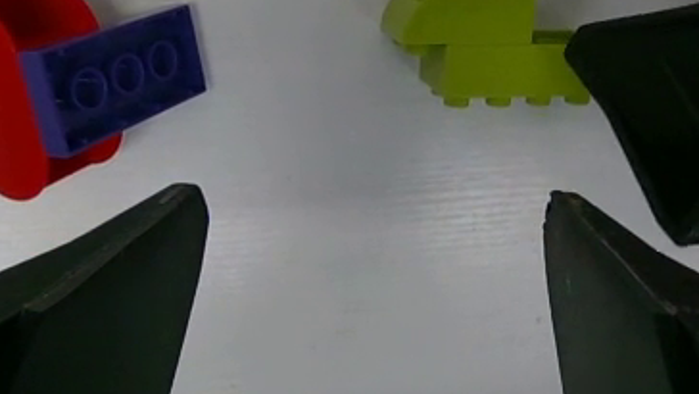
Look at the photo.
**Please indicate whether the small lime-green lego at pixel <469, 31> is to the right or left of the gripper jaws in the image.**
right

**Is the dark blue lego at pixel <98, 83> on the right-hand or left-hand side of the small lime-green lego at pixel <469, 31> in this picture?**
left

